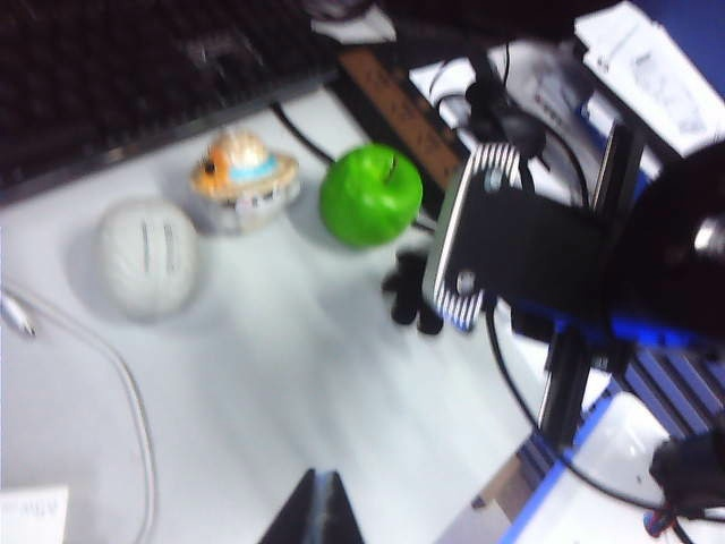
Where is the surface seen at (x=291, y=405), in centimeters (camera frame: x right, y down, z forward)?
(-5.3, 8.6, 33.6)

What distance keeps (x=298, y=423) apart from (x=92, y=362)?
12.6cm

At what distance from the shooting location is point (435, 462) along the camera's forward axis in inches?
14.41

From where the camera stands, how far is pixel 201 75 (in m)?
0.39

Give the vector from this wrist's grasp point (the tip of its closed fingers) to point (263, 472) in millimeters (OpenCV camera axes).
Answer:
(-56, 80, 212)

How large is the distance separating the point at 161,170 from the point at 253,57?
12.9cm

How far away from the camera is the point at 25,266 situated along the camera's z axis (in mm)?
300

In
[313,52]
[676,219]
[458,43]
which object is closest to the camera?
[676,219]

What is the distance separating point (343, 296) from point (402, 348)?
0.06 metres

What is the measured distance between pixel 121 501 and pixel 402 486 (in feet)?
0.56

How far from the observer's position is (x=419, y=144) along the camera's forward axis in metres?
0.49

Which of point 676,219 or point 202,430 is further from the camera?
point 202,430

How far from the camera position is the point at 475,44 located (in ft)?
2.28

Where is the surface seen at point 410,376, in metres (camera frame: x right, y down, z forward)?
(0.029, 0.079, 0.392)

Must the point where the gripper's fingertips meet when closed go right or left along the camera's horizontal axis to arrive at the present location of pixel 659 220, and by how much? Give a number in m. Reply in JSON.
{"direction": "right", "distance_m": 0.097}

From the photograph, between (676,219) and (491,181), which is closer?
(676,219)

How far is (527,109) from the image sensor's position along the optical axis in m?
0.63

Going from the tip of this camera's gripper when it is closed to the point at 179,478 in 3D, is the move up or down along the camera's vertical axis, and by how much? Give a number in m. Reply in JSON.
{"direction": "down", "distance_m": 0.075}

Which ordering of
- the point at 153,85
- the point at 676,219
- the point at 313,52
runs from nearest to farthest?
the point at 676,219
the point at 153,85
the point at 313,52

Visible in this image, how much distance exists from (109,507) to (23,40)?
28.6 cm

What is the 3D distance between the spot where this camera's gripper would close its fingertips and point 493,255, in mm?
138

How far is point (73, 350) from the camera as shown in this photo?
11.43 inches

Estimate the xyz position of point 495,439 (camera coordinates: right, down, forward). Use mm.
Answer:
(96, 129, 401)

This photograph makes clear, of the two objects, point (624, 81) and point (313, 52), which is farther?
point (624, 81)

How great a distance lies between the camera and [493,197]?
0.21 meters

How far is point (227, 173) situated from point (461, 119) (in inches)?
13.92

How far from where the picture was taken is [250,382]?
33.0 centimetres
